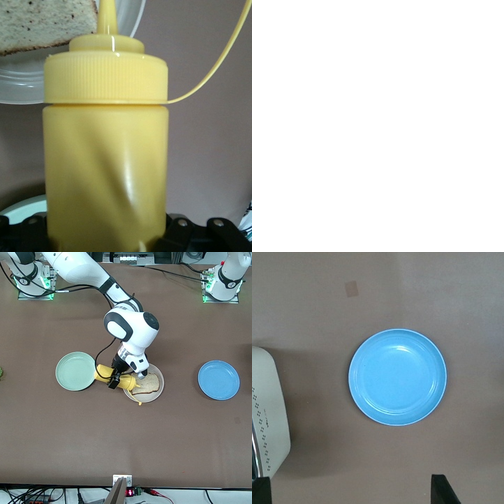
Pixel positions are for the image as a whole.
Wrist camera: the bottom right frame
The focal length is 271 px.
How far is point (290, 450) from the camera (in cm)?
58.8
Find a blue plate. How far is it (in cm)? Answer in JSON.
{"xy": [397, 376], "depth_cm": 56.2}
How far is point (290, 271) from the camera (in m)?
0.536
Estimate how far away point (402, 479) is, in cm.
60.2
